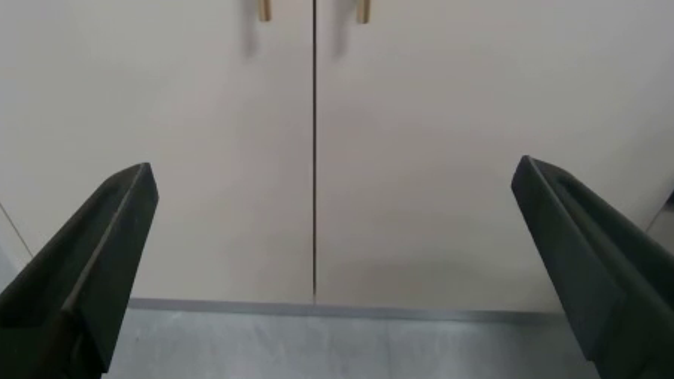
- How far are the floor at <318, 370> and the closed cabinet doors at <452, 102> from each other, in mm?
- roughly 471 mm
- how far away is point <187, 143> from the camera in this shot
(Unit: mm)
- roughly 476 mm
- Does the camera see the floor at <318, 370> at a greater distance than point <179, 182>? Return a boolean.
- true
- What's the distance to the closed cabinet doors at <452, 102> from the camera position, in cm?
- roughly 45.3 cm
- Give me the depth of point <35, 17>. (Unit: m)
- roughly 0.378 m
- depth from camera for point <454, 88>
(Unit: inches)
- roughly 17.4 in
